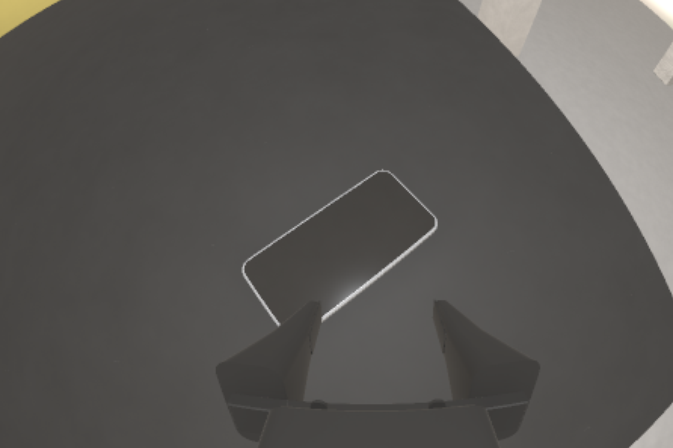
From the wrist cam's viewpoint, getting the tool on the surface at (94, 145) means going up.
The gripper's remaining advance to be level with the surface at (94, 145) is 15.0 cm.
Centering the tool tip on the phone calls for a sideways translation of 2.7 cm to the left.
